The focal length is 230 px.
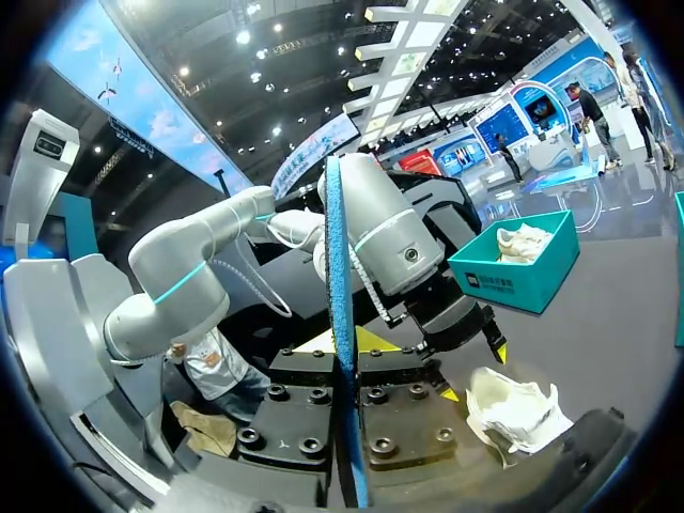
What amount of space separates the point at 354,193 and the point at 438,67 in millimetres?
8622

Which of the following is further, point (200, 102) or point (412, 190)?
point (200, 102)

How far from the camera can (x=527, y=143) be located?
14.413ft

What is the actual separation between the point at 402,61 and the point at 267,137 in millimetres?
4814

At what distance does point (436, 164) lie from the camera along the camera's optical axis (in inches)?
254.31

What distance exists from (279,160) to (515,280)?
738.4 centimetres

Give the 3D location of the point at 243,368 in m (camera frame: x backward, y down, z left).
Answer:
(-1.099, 0.724, 0.616)

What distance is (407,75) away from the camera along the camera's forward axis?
5.69m

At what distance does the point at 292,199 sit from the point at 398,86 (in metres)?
6.25

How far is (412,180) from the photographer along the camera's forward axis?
9.058 ft

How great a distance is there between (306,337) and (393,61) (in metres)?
7.35

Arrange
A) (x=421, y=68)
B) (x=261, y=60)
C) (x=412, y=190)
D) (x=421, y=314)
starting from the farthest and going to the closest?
(x=421, y=68) → (x=261, y=60) → (x=412, y=190) → (x=421, y=314)

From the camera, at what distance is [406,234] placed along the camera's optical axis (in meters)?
0.26

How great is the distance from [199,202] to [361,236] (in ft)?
23.21

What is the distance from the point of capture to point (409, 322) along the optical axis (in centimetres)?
76.8

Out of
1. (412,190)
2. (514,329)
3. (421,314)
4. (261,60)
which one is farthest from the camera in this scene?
(261,60)

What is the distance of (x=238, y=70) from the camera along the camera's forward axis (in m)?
3.55

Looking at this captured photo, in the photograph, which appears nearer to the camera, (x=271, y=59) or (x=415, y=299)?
(x=415, y=299)

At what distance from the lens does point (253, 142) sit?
5839 millimetres

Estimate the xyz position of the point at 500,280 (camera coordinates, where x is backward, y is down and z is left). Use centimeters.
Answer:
(-49.0, 9.0, -40.2)

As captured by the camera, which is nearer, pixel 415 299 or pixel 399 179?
pixel 415 299

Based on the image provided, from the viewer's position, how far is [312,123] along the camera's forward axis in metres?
6.32

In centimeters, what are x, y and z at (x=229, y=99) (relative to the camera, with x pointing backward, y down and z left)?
(-414.7, -358.2, 288.7)
